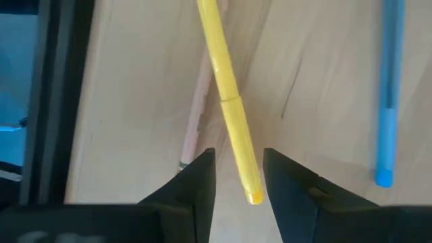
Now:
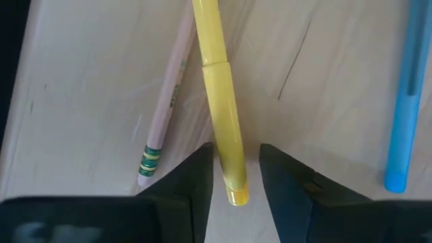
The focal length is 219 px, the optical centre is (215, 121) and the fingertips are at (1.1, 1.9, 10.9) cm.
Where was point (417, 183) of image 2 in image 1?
[402, 179]
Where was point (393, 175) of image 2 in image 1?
[382, 173]
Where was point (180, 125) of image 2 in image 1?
[205, 143]
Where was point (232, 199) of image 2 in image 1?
[250, 199]
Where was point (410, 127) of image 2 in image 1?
[391, 135]
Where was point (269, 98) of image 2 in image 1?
[275, 115]
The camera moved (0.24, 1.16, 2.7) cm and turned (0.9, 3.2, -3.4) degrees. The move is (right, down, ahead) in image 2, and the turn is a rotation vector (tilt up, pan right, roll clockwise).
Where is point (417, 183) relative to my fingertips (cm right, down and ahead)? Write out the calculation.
Match in image 1: (402, 179)
Lens distortion: small
Without the rotation = (402, 179) rotated by (-0.9, -3.2, 3.4) degrees = (379, 190)
Shift in x = 379 - 417 = -38 px
Pixels from centre = 379 - 215 = 164 px
Depth = (focal length × move right - pixels from centre × move ahead) / shift = (219 × 0.24 - 164 × 2.7) / (-38) = (52.56 - 442.8) / (-38) = -390.24 / (-38) = 10.3 cm
Right of the camera = (x - centre x) × depth / focal length = (417 - 215) × 10.3 / 219 = 9.5 cm
Down from the camera = (y - centre y) × depth / focal length = (183 - 121) × 10.3 / 219 = 2.9 cm
From the fingertips = (right, down, depth) - fingertips = (9.5, 2.9, 10.3) - (1.1, 1.9, 10.9) = (8.4, 1.0, -0.6) cm
Between the fingers? no
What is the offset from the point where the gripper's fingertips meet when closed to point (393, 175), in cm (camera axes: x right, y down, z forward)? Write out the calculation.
Match in image 1: (382, 173)
Lens distortion: small
Without the rotation = (382, 173) rotated by (-0.9, -3.2, 3.4) degrees = (361, 184)
Shift in x = 361 - 393 = -32 px
Pixels from centre = 361 - 215 = 146 px
Depth = (focal length × move right - pixels from centre × move ahead) / shift = (219 × 0.24 - 146 × 2.7) / (-32) = (52.56 - 394.2) / (-32) = -341.64 / (-32) = 10.7 cm
Right of the camera = (x - centre x) × depth / focal length = (393 - 215) × 10.7 / 219 = 8.7 cm
Down from the camera = (y - centre y) × depth / focal length = (175 - 121) × 10.7 / 219 = 2.6 cm
From the fingertips = (right, down, depth) - fingertips = (8.7, 2.6, 10.7) - (1.1, 1.9, 10.9) = (7.6, 0.7, -0.2) cm
Between the fingers? no
